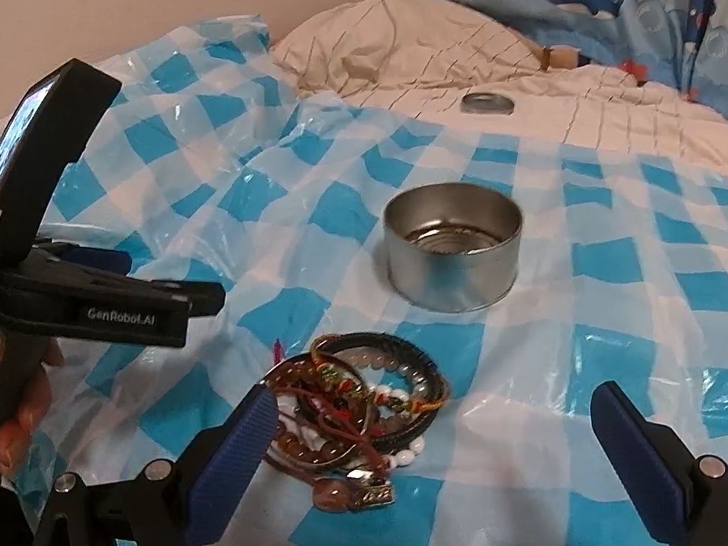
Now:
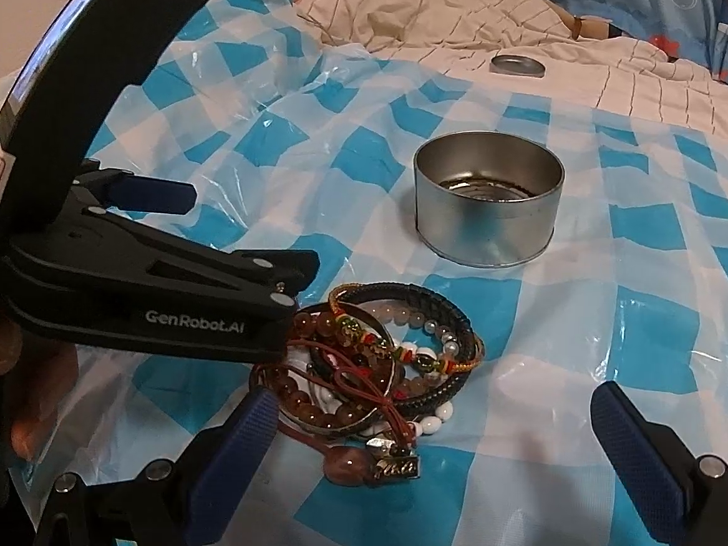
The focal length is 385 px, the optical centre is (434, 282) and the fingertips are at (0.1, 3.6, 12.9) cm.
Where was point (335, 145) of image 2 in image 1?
[312, 200]
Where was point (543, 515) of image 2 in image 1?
[507, 532]
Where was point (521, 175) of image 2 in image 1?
[486, 221]
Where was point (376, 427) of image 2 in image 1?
[356, 461]
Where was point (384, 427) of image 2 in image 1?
[363, 461]
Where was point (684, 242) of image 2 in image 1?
[642, 274]
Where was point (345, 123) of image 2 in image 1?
[321, 178]
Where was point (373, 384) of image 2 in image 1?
[351, 425]
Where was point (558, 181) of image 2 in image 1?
[516, 228]
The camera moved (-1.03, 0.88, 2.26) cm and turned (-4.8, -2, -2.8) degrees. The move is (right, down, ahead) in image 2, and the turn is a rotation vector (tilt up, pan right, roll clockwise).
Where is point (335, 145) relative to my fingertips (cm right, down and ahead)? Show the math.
Same point in image 1: (312, 200)
Lens distortion: too large to triangulate
Depth by eye ≈ 28.3 cm
Right of the camera ≈ -7.7 cm
Down from the camera ≈ -10.8 cm
Offset = (right, down, depth) − fingertips = (-7.7, -10.8, 28.3) − (0.1, 3.6, 12.9) = (-7.8, -14.4, 15.4) cm
Is that point where the fingertips would close? no
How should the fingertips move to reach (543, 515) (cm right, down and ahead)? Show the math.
Same point in image 1: (507, 532)
Lens distortion: too large to triangulate
Depth by eye ≈ 11.5 cm
Right of the camera ≈ 3.9 cm
Down from the camera ≈ 8.3 cm
Offset = (right, down, depth) − fingertips = (3.9, 8.3, 11.5) − (0.1, 3.6, 12.9) = (3.8, 4.7, -1.4) cm
Is that point where the fingertips would close? no
